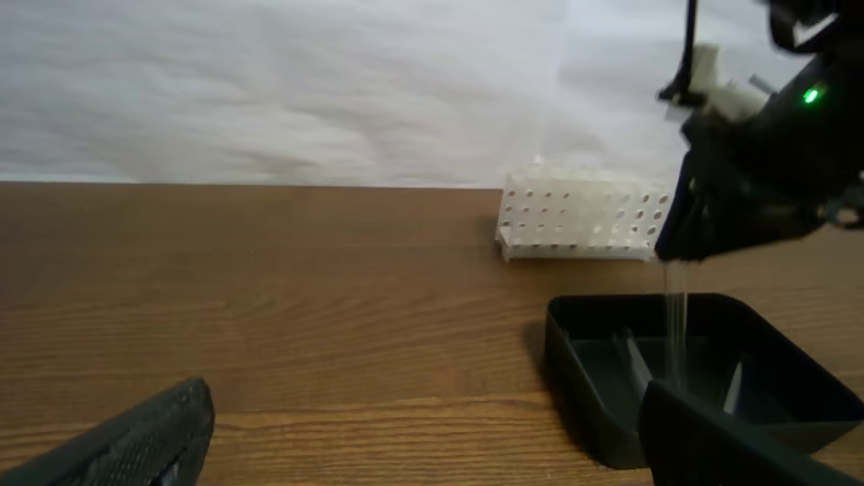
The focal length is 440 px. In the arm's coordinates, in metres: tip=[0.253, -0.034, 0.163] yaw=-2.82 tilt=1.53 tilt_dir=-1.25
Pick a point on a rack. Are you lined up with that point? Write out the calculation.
Rack: at (581, 216)
Where the gripper would land if lowered vertically: below the picture
Gap right in the picture ≈ 0.173 m
Gap up in the picture ≈ 0.378 m
Picture right, in the arm's axes = (cos(yaw), sin(yaw)) = (cos(-2.82), sin(-2.82)) = (-0.949, -0.316)
Picture up, in the arm's axes = (-sin(yaw), cos(yaw)) = (0.316, -0.949)
Move = gap right · picture right + gap up · picture up = 0.173 · (-0.949, -0.316) + 0.378 · (0.316, -0.949) = (-0.045, -0.413) m
Target = tip + move = (0.253, -0.034) + (-0.045, -0.413) = (0.208, -0.447) m
Distance to move = √((-0.045)² + (-0.413)²) = 0.415 m
Lined up (within 0.02 m)? 0.415 ≥ 0.02, so no
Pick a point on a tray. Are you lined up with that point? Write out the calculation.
Tray: at (581, 378)
Where the gripper would land if lowered vertically: below the picture
Gap right in the picture ≈ 0.114 m
Gap up in the picture ≈ 0.151 m
Picture right, in the arm's axes = (cos(yaw), sin(yaw)) = (cos(-2.82), sin(-2.82)) = (-0.949, -0.316)
Picture up, in the arm's axes = (-sin(yaw), cos(yaw)) = (0.316, -0.949)
Move = gap right · picture right + gap up · picture up = 0.114 · (-0.949, -0.316) + 0.151 · (0.316, -0.949) = (-0.060, -0.179) m
Target = tip + move = (0.253, -0.034) + (-0.060, -0.179) = (0.193, -0.213) m
Distance to move = √((-0.060)² + (-0.179)²) = 0.189 m
Lined up (within 0.02 m)? 0.189 ≥ 0.02, so no
